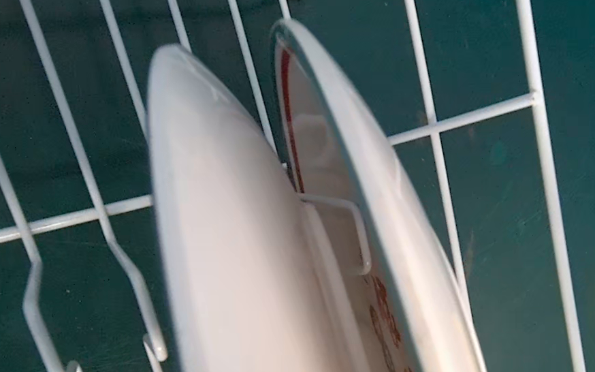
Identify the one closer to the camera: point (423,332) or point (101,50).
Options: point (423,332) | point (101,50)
point (423,332)
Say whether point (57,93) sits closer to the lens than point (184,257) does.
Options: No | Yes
No
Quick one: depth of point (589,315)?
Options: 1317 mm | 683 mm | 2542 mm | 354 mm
354 mm
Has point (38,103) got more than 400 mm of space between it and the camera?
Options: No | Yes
No
